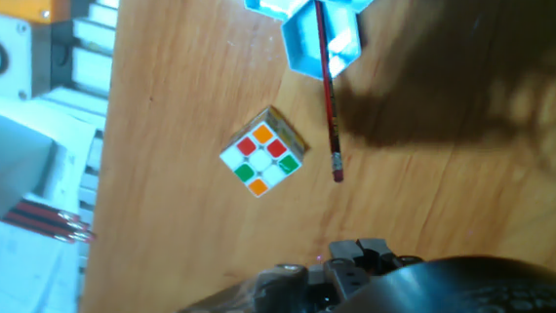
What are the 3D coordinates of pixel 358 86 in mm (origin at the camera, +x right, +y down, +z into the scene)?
(77, -67, 423)

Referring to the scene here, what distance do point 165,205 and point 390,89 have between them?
27.0cm

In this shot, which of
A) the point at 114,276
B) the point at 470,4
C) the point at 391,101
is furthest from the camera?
the point at 114,276

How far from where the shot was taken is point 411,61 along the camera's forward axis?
0.410 m

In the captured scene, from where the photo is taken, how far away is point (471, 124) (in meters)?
0.427

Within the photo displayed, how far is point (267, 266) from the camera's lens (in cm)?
50.9

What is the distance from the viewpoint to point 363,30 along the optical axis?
0.403 meters

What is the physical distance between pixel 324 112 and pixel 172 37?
0.535 ft

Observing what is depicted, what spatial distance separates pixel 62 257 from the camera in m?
0.527

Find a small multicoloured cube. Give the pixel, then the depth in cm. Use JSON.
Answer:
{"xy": [261, 153], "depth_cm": 39.7}

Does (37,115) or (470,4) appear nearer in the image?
(470,4)

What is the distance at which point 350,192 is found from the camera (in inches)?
18.31

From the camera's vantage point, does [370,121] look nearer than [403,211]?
Yes

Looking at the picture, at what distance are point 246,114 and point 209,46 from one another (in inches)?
2.95

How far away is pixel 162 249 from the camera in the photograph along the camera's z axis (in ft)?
1.680

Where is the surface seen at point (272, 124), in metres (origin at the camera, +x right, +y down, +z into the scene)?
(-0.005, -0.029, 0.402)

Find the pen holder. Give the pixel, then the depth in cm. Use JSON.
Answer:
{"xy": [1, 171], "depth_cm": 39.2}

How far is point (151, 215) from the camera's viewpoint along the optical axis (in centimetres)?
49.7

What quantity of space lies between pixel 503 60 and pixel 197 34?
284 millimetres
